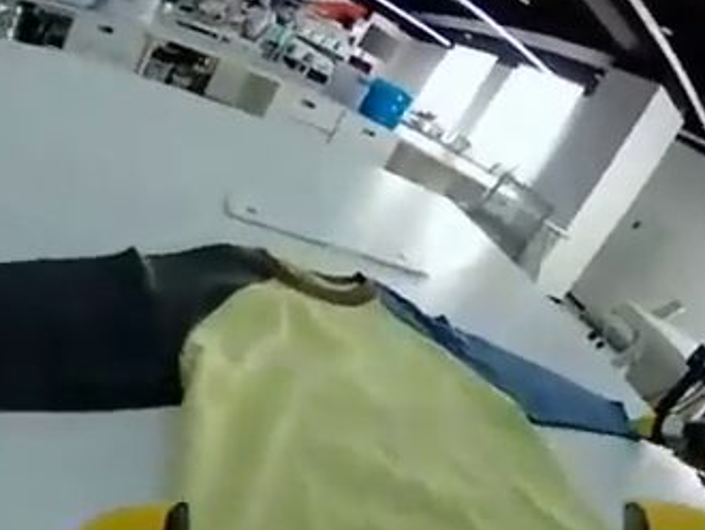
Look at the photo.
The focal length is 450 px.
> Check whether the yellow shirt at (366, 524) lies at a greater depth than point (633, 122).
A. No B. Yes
A
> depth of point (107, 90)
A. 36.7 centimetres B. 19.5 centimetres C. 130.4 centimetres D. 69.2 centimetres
D
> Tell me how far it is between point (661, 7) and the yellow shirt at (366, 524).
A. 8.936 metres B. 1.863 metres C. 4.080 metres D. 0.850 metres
C
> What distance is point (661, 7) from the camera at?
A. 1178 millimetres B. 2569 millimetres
B
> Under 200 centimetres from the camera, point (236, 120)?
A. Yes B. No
A
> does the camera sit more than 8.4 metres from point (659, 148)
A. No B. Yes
A
